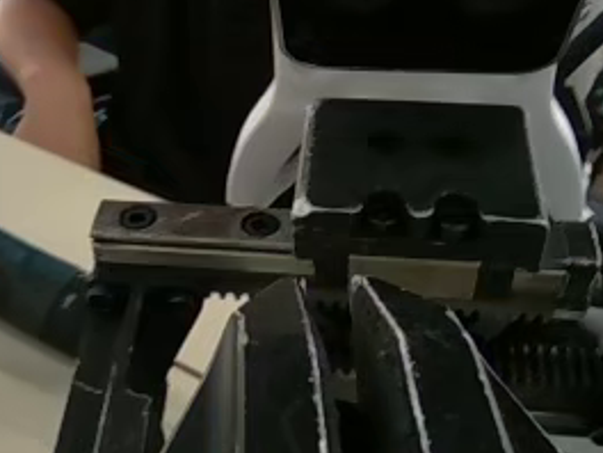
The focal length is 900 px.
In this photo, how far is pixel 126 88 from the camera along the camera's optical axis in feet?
3.096

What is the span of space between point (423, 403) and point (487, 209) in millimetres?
54

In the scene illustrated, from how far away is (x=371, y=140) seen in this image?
132mm

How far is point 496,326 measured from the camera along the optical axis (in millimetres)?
127

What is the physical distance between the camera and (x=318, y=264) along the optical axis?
0.395ft

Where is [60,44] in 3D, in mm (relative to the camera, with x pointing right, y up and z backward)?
(-256, 193, -950)

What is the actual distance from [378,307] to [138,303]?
0.054m

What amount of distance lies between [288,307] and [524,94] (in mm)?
73

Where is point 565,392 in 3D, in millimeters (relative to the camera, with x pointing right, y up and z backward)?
(38, -24, -130)

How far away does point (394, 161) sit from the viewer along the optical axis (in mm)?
128

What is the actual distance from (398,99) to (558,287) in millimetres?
38

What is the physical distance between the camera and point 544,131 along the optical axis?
0.139 meters

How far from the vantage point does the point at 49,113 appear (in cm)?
92.0

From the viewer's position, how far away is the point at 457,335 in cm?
7.9

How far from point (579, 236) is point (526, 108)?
2.5cm

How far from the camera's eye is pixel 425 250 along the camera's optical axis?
0.119 metres

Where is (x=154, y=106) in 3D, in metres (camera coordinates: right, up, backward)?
(-0.154, 0.124, -0.935)

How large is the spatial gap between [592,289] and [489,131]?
0.028 m
